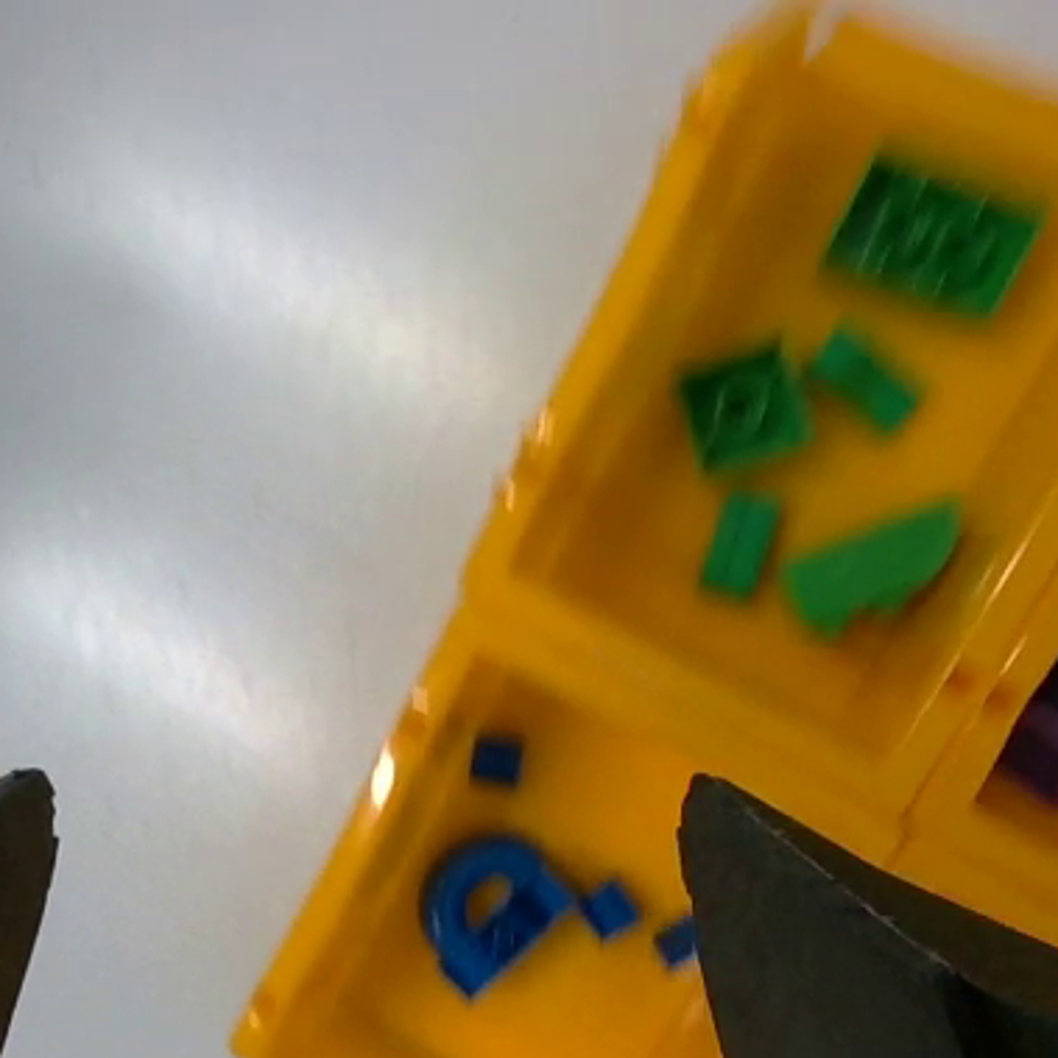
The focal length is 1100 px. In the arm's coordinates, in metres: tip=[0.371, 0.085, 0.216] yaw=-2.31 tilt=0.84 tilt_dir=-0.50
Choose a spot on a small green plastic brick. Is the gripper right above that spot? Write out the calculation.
Small green plastic brick: pixel (872, 570)
Where the gripper would land: (555, 685)
Gap right in the picture ≈ 0.087 m
Gap up in the picture ≈ 0.035 m
Picture right, in the arm's axes = (cos(yaw), sin(yaw)) = (cos(-2.31), sin(-2.31)) = (-0.674, -0.739)
Picture up, in the arm's axes = (-sin(yaw), cos(yaw)) = (0.739, -0.674)
Move = gap right * picture right + gap up * picture up = 0.087 * (-0.674, -0.739) + 0.035 * (0.739, -0.674) = (-0.033, -0.088) m
Target = tip + move = (0.371, 0.085) + (-0.033, -0.088) = (0.338, -0.003) m
Length of the move = sqrt((-0.033)^2 + (-0.088)^2) = 0.094 m
Lined up (within 0.02 m)? 0.094 >= 0.02, so no
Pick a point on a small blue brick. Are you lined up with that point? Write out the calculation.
Small blue brick: pixel (612, 908)
Where the gripper would land: (555, 685)
Gap right in the picture ≈ 0.019 m
Gap up in the picture ≈ -0.069 m
Picture right, in the arm's axes = (cos(yaw), sin(yaw)) = (cos(-2.31), sin(-2.31)) = (-0.674, -0.739)
Picture up, in the arm's axes = (-sin(yaw), cos(yaw)) = (0.739, -0.674)
Move = gap right * picture right + gap up * picture up = 0.019 * (-0.674, -0.739) + (-0.069) * (0.739, -0.674) = (-0.064, 0.032) m
Target = tip + move = (0.371, 0.085) + (-0.064, 0.032) = (0.307, 0.117) m
Length of the move = sqrt((-0.064)^2 + 0.032^2) = 0.072 m
Lined up (within 0.02 m)? 0.072 >= 0.02, so no
